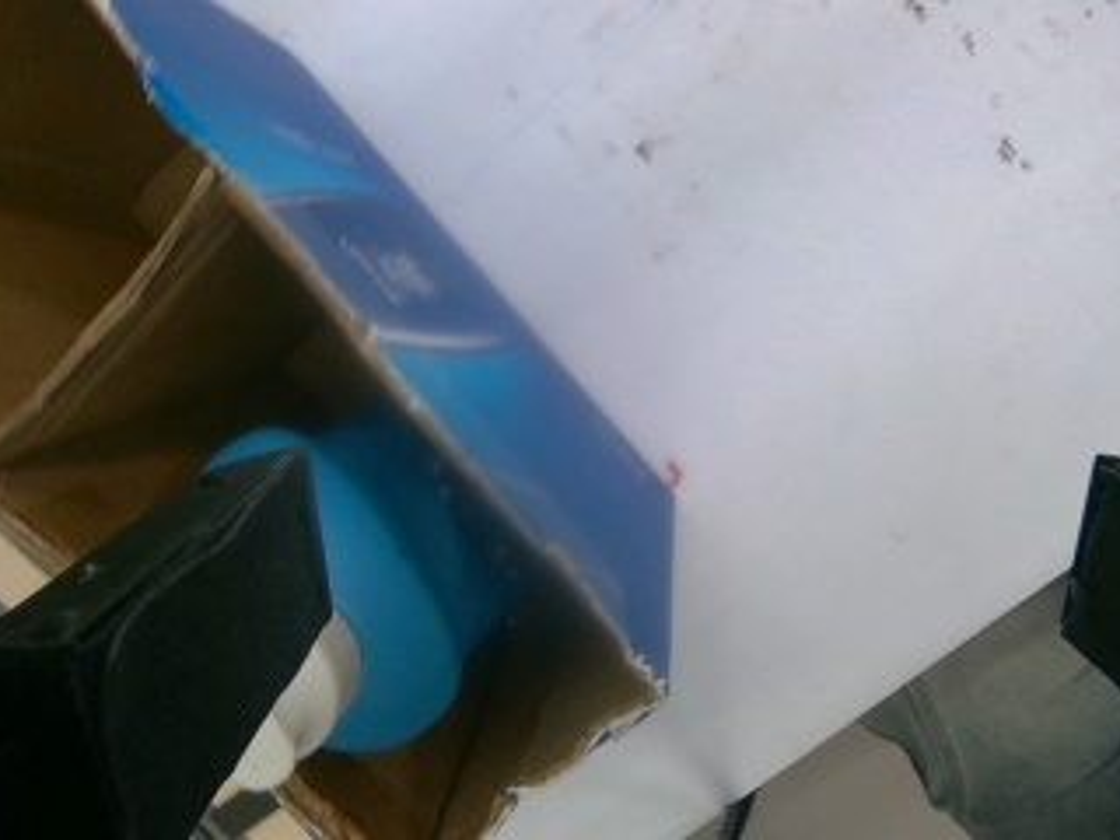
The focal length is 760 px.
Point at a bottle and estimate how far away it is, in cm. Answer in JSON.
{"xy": [418, 589], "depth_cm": 17.5}
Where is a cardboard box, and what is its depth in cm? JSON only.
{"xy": [159, 285], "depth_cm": 17.0}
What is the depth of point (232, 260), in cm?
19.0
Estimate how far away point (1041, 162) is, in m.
0.30
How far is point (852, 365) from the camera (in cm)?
31.9
